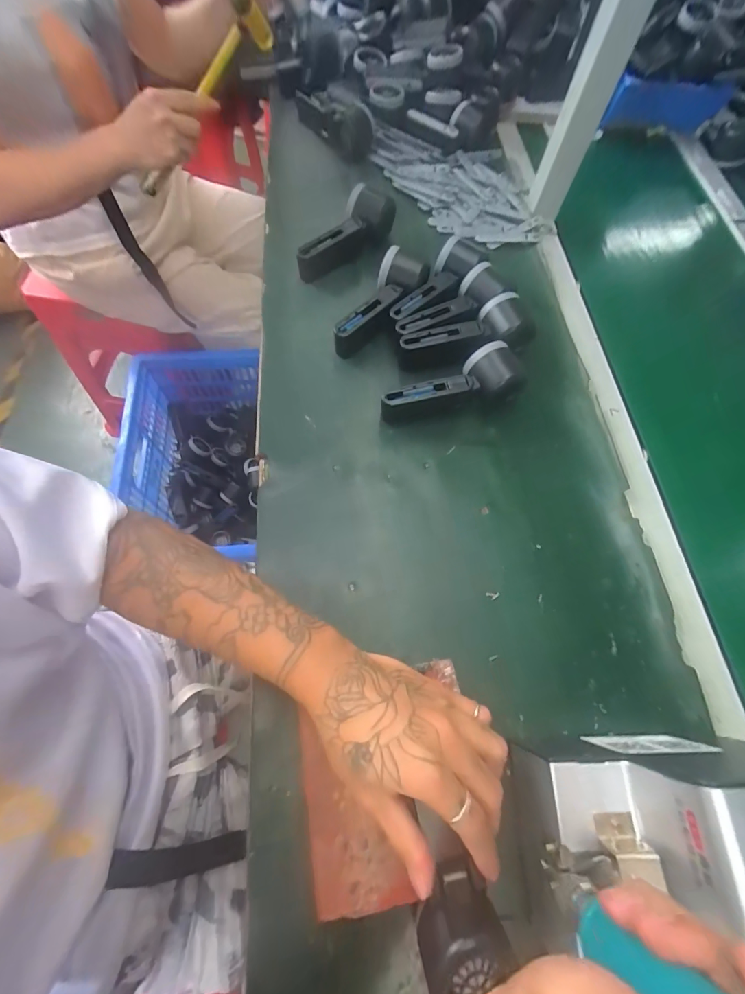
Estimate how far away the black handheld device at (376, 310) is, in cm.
49.2
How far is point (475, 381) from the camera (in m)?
0.426
